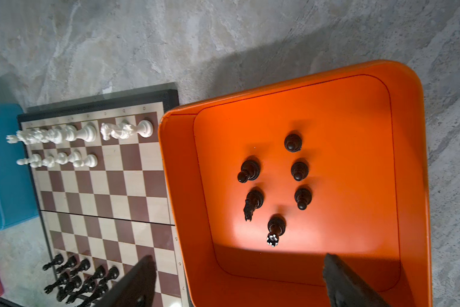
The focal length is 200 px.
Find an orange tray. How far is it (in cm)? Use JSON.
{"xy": [353, 111], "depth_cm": 16.8}
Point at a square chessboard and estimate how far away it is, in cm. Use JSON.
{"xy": [104, 205], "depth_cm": 27.5}
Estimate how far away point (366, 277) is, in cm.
18.6
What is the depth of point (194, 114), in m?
0.218
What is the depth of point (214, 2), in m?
0.196
